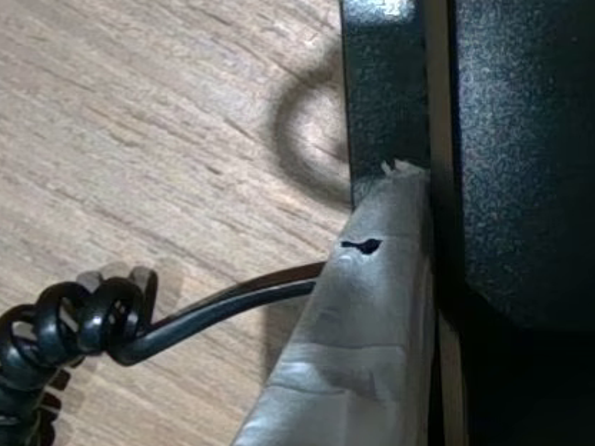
What's the depth to the surface at [385, 100] in meters?

0.129 m

Assess if the phone handset located at [588, 85] is at a larger distance from the camera than the surface at [66, 332].

no

Guess how far the surface at [322, 199] is from the lens. Answer in meters.

0.196 m

What's the z-distance of the surface at [178, 3] from the camera in meters?

0.197 m

Depth reading at the surface at [332, 49] in meters?

0.191 m

